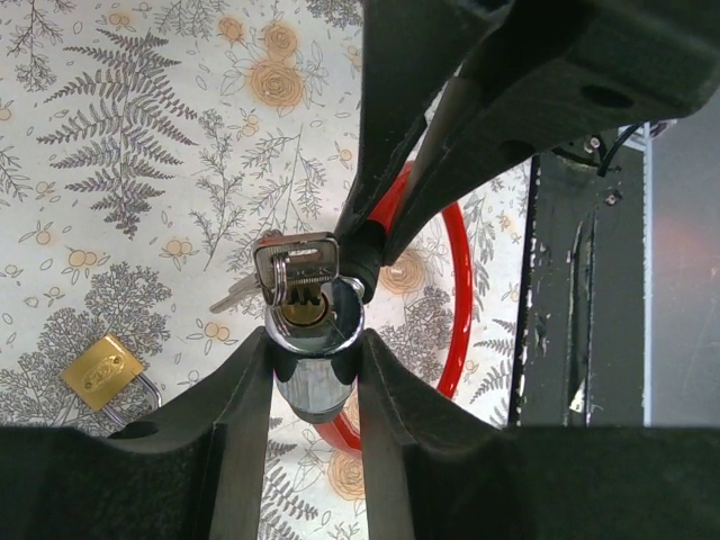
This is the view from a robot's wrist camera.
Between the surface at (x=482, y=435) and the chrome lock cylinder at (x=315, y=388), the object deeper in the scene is the chrome lock cylinder at (x=315, y=388).
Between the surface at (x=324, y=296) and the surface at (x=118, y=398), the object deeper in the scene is the surface at (x=118, y=398).
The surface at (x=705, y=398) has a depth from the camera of 45 cm.
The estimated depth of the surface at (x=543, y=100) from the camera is 9 cm.
